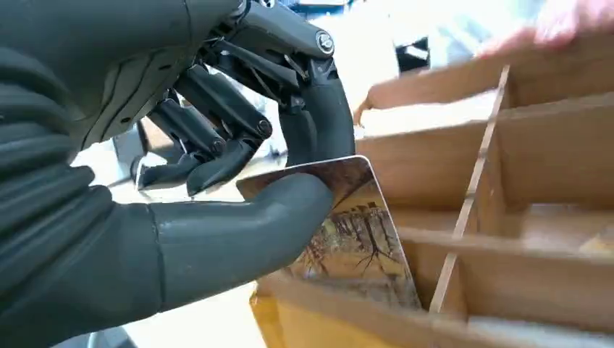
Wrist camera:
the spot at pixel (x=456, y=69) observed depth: 0.244 m
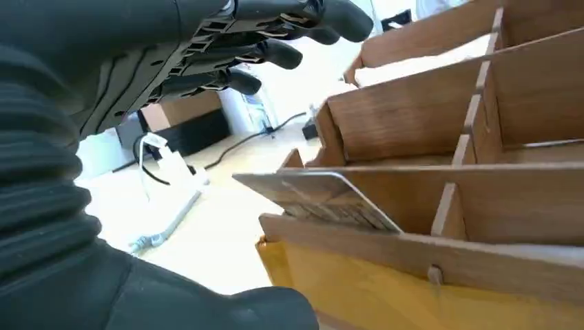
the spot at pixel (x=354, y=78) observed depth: 0.280 m
